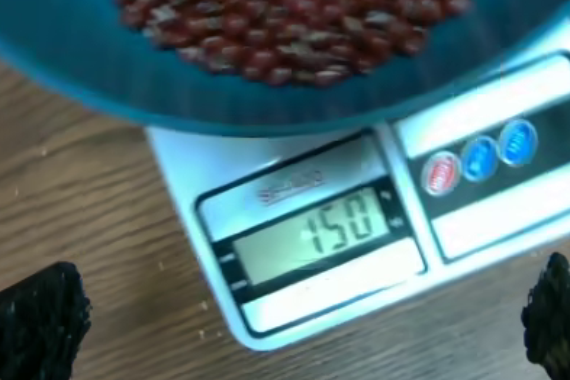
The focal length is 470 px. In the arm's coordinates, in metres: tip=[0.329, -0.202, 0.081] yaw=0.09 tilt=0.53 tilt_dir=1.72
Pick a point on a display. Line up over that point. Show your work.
Display: pixel (322, 229)
Where the gripper would land: (319, 235)
Error right in the picture ~ 0.001 m
Error up in the picture ~ 0.002 m
Picture right, in the arm's axes = (cos(yaw), sin(yaw)) = (cos(0.09), sin(0.09)) = (0.996, 0.090)
Picture up, in the arm's axes = (-sin(yaw), cos(yaw)) = (-0.090, 0.996)
Move = error right * picture right + error up * picture up = 0.001 * (0.996, 0.090) + 0.002 * (-0.090, 0.996) = (0.001, 0.002) m
Target = tip + move = (0.329, -0.202) + (0.001, 0.002) = (0.330, -0.200) m
Distance to move = sqrt(0.001**2 + 0.002**2) = 0.002 m
Lined up before the move (within 0.02 m)? 0.002 < 0.02, so yes
